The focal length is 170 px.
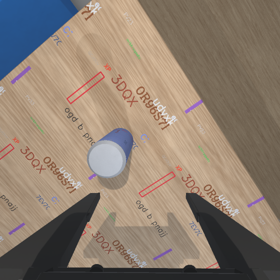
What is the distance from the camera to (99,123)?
0.356 m

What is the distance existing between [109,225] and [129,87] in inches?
12.21

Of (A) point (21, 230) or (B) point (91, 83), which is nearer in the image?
(B) point (91, 83)

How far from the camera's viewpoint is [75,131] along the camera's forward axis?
362 mm

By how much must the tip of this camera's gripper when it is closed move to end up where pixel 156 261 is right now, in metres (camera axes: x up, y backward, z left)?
(-0.246, -0.277, -0.036)

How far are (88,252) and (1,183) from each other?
256mm

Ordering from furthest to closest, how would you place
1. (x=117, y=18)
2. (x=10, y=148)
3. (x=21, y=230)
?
(x=21, y=230)
(x=10, y=148)
(x=117, y=18)

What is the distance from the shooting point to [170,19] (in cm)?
114.2

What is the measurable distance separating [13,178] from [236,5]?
1.487m

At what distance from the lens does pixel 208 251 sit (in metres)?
0.404

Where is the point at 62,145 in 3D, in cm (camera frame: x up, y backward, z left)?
(-1.2, -36.9, 16.3)

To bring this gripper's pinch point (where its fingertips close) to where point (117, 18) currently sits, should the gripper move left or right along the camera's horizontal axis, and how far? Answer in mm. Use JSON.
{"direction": "left", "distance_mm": 43}

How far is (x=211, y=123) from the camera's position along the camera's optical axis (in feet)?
1.138

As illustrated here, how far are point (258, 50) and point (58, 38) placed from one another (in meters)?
1.315

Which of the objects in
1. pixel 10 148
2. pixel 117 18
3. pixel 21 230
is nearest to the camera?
pixel 117 18

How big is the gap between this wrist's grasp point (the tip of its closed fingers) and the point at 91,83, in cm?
27.3

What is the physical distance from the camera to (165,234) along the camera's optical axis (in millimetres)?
400

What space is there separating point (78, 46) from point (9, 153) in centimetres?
26.8

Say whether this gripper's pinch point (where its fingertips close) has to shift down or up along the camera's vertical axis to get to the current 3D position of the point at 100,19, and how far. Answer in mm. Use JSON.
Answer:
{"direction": "up", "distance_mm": 264}

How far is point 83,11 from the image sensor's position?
1.041 feet

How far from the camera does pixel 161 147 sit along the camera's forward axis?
361 millimetres

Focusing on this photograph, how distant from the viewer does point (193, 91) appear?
0.337 metres

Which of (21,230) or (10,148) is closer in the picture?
(10,148)

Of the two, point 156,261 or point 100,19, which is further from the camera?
point 156,261

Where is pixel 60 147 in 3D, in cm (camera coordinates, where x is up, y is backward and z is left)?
(-1.6, -37.0, 16.8)

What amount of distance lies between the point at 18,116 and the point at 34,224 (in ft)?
0.825

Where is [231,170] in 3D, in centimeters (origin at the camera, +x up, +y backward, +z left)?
(-6.4, -36.4, -19.1)
